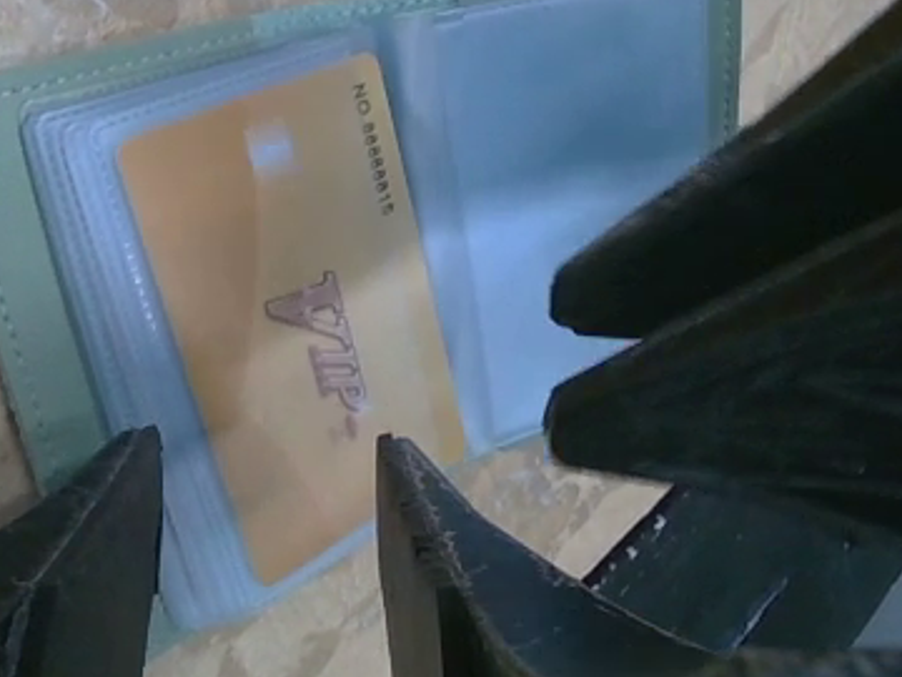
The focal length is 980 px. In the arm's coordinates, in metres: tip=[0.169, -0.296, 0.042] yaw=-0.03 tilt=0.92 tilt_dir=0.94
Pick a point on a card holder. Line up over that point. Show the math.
Card holder: at (562, 91)
Where the gripper would land: (190, 423)
Offset right in the picture: about 0.083 m
Offset up in the picture: about 0.060 m
Picture right, in the arm's axes = (cos(yaw), sin(yaw)) = (cos(-0.03), sin(-0.03)) = (1.000, -0.030)
Picture up, in the arm's axes = (-sin(yaw), cos(yaw)) = (0.030, 1.000)
Move = offset right * picture right + offset up * picture up = 0.083 * (1.000, -0.030) + 0.060 * (0.030, 1.000) = (0.085, 0.058) m
New position = tip + move = (0.169, -0.296) + (0.085, 0.058) = (0.254, -0.238) m
Length of the move = sqrt(0.085^2 + 0.058^2) = 0.103 m
Lined up before the move (within 0.02 m)? 0.103 >= 0.02, so no
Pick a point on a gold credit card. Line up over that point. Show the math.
Gold credit card: at (271, 209)
Where the gripper would land: (190, 423)
Offset right in the picture: about 0.015 m
Offset up in the picture: about 0.035 m
Picture right, in the arm's axes = (cos(yaw), sin(yaw)) = (cos(-0.03), sin(-0.03)) = (1.000, -0.030)
Picture up, in the arm's axes = (-sin(yaw), cos(yaw)) = (0.030, 1.000)
Move = offset right * picture right + offset up * picture up = 0.015 * (1.000, -0.030) + 0.035 * (0.030, 1.000) = (0.016, 0.035) m
New position = tip + move = (0.169, -0.296) + (0.016, 0.035) = (0.185, -0.261) m
Length of the move = sqrt(0.016^2 + 0.035^2) = 0.038 m
Lined up before the move (within 0.02 m)? 0.038 >= 0.02, so no
